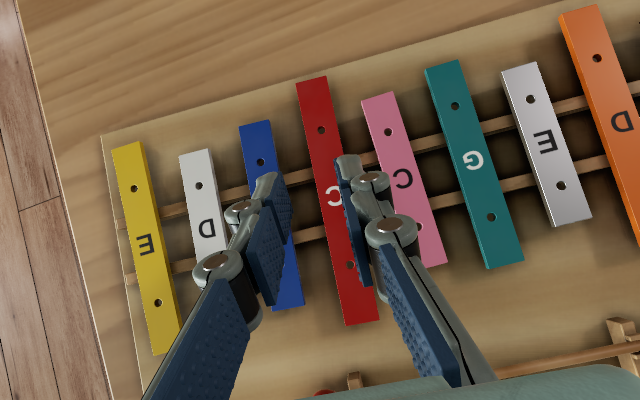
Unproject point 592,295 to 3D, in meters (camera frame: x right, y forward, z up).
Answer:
(0.172, 0.230, -0.060)

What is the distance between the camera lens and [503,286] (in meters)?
0.24

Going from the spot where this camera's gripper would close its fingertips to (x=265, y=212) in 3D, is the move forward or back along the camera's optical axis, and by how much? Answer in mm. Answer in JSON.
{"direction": "back", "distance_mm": 26}

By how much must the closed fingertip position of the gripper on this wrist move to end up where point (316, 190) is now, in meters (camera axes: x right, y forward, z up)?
(0.001, 0.088, 0.008)

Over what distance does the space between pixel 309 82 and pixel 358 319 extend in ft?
0.53

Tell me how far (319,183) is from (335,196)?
14 mm

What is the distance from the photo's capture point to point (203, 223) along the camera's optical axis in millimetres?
247

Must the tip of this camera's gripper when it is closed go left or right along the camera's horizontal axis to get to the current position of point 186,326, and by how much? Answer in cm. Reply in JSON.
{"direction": "left", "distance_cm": 3.1}

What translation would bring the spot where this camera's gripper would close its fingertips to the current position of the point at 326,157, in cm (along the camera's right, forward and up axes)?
(0.8, 7.2, 3.0)

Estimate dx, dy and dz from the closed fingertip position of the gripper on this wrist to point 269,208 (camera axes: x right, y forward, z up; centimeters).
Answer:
(-1.7, -2.2, -0.2)

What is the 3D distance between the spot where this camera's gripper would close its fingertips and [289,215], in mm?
17

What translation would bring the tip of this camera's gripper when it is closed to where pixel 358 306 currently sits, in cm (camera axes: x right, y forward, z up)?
(2.8, 5.9, -6.6)

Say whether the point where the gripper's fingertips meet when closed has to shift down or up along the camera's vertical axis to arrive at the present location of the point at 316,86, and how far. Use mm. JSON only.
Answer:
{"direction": "up", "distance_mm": 79}

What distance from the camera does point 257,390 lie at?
0.25m

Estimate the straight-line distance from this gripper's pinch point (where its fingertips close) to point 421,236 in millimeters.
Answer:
92

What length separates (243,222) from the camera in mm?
144

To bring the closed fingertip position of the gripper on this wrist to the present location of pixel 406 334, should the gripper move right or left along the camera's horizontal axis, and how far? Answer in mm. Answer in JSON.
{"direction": "right", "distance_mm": 25}

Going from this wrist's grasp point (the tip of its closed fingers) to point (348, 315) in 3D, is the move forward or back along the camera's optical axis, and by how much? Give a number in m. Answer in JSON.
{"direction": "forward", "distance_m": 0.059}

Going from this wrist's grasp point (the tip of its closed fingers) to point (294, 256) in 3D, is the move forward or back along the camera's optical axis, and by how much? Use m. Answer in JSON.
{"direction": "forward", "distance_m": 0.068}
